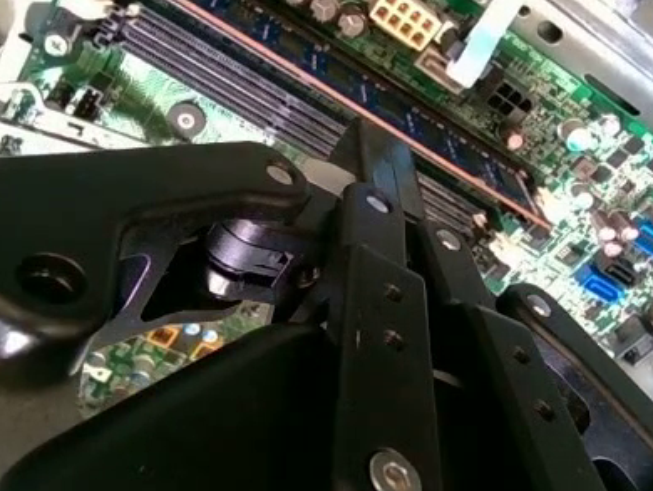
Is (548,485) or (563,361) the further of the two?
(563,361)

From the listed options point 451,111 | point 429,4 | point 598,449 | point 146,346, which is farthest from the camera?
point 146,346

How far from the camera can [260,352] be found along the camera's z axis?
3.26 inches

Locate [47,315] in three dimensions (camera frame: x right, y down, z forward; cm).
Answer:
(-2.8, 0.7, 6.8)

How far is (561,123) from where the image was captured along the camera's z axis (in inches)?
8.27

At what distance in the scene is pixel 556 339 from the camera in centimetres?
11.1

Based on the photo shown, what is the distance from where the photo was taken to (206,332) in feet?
0.843

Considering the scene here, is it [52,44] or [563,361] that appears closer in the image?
[563,361]

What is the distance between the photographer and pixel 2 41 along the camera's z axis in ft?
0.667

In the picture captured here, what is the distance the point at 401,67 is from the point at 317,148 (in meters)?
0.037

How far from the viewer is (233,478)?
66mm

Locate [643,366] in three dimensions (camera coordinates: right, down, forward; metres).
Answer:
(0.125, 0.047, 0.263)

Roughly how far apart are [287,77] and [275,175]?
0.314 feet

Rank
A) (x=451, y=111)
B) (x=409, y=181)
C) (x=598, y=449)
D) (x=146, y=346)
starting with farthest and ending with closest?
(x=146, y=346), (x=451, y=111), (x=409, y=181), (x=598, y=449)

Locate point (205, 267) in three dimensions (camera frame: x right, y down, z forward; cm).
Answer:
(-2.0, 0.3, 11.1)

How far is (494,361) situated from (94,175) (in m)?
0.059

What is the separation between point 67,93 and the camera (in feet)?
0.655

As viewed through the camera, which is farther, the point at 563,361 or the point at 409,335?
the point at 563,361

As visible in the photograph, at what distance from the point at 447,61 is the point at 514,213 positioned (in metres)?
0.049

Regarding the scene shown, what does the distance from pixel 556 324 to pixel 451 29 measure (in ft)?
0.329

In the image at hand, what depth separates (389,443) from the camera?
69mm

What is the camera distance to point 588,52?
0.679 feet
